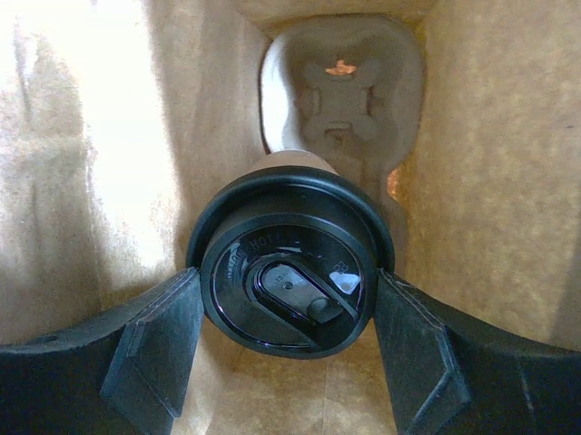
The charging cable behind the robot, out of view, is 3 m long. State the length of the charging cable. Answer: The charging cable is 3 m long.
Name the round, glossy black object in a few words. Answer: A disposable cup lid
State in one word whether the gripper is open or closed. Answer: Open
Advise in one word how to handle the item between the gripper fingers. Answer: Gently
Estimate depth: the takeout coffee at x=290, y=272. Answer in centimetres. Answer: 13.4
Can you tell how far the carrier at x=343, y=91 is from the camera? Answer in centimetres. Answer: 24.0
